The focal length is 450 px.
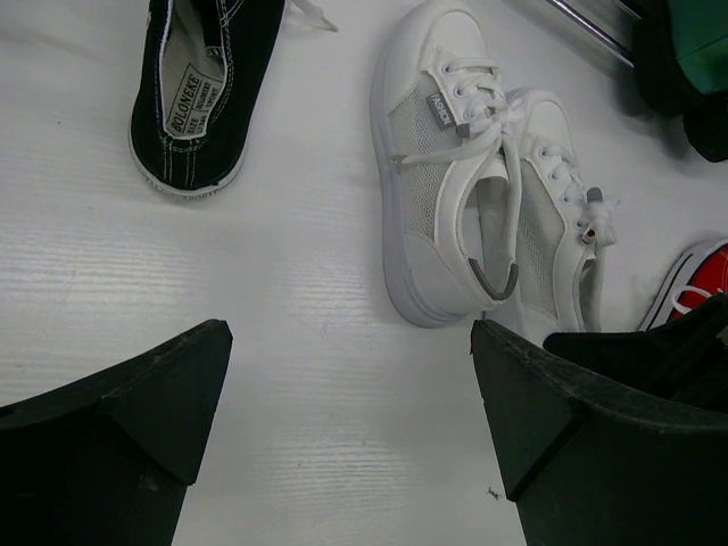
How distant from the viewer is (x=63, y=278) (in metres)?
0.242

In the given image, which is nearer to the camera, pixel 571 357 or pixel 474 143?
pixel 474 143

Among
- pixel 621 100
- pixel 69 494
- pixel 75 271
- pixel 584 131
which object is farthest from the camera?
pixel 621 100

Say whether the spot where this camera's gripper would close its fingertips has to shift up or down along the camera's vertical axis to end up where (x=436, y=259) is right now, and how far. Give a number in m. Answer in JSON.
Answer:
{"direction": "up", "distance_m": 0.028}

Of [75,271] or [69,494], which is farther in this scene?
[75,271]

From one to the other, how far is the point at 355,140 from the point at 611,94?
29.5cm

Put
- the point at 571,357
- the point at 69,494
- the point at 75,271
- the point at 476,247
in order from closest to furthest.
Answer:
the point at 69,494, the point at 75,271, the point at 571,357, the point at 476,247

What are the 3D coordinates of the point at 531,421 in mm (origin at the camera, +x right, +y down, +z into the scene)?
(37, 32, 100)

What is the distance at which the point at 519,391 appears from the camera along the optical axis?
0.107m

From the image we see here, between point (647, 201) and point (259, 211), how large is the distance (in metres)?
0.390

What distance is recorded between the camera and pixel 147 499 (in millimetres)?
96

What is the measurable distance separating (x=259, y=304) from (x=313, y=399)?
0.071m

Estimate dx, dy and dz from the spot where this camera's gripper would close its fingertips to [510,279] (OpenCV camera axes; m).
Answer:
(0.090, -0.016, 0.112)

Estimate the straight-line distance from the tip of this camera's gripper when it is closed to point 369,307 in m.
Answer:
0.164

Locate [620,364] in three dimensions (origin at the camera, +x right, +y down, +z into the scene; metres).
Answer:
(0.149, 0.050, 0.260)

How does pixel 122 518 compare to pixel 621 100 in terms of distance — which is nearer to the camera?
pixel 122 518

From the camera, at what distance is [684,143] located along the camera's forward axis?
485 millimetres

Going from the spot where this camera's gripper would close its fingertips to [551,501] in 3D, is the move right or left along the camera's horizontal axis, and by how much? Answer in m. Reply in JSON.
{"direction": "right", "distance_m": 0.043}

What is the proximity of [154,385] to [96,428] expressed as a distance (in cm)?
2.0

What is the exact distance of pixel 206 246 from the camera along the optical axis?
275mm

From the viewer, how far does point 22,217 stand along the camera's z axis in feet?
0.782

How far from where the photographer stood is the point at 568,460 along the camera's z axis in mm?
82

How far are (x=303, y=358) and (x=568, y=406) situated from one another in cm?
22.5

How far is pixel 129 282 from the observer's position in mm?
255

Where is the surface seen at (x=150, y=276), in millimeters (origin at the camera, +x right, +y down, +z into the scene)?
(-127, -1, 260)

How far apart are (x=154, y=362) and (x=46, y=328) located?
18.1 centimetres

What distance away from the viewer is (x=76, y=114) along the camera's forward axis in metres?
0.255
